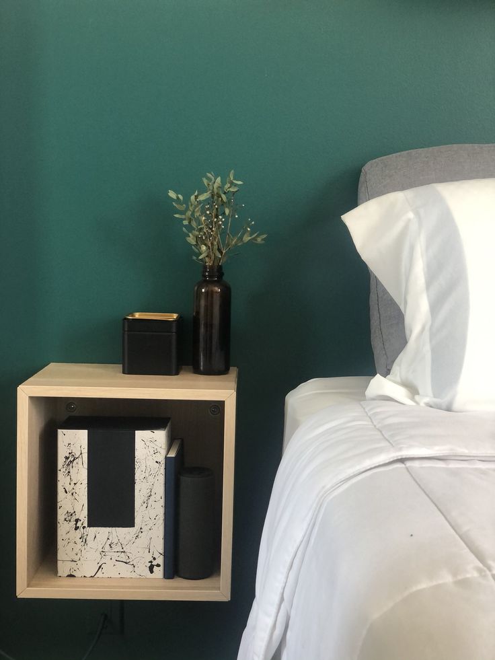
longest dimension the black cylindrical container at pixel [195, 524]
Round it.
0.2 metres
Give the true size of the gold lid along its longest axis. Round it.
0.1 metres
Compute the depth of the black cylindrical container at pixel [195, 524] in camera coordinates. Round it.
1.7 metres
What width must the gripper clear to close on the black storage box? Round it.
0.1 metres
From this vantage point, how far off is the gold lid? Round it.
1.8 metres
